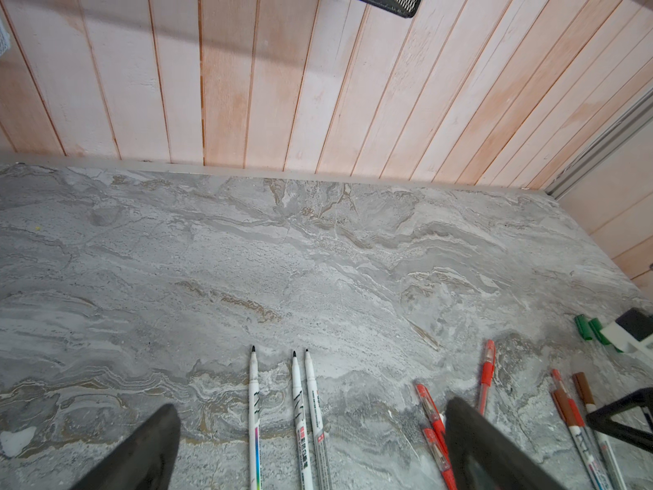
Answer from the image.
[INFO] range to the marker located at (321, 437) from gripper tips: 198 mm.
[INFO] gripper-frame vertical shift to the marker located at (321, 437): Down 172 mm.
